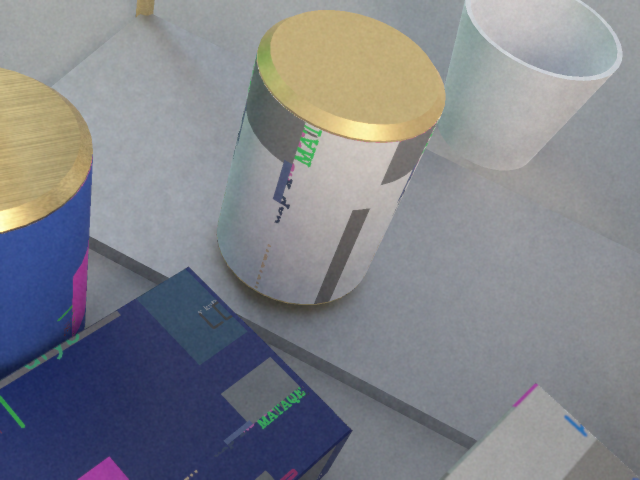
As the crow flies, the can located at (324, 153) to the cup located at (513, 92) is 0.17 m.
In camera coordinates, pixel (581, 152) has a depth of 0.50 m.
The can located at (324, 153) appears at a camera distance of 0.29 m.
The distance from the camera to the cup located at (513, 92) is 0.42 m.
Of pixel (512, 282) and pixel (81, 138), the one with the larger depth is pixel (512, 282).
